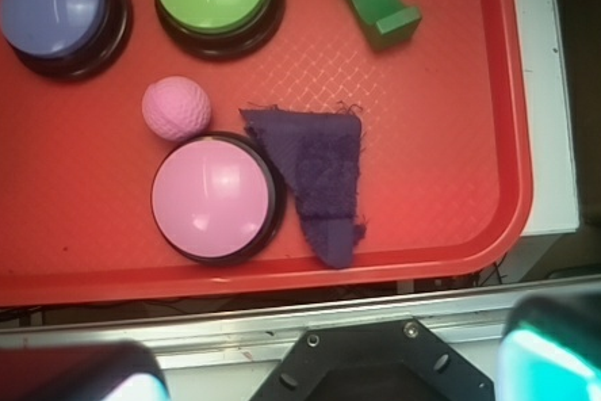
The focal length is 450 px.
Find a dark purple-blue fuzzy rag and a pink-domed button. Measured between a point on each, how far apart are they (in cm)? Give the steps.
Dark purple-blue fuzzy rag: pixel (314, 180), depth ~ 28.7 cm
Pink-domed button: pixel (213, 197), depth ~ 26.7 cm
Difference across the image ~ 6.1 cm
Depth difference = 28.7 - 26.7 = 2.0 cm
Straight-line distance = sqrt(difference across the image**2 + depth difference**2) = sqrt(6.1**2 + 2.0**2) = 6.4 cm
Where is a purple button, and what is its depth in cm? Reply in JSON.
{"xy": [54, 8], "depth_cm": 27.3}
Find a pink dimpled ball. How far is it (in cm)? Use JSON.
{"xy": [176, 107], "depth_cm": 27.6}
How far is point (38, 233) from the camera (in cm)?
29.8
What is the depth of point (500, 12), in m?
0.298
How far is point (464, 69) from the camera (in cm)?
30.9
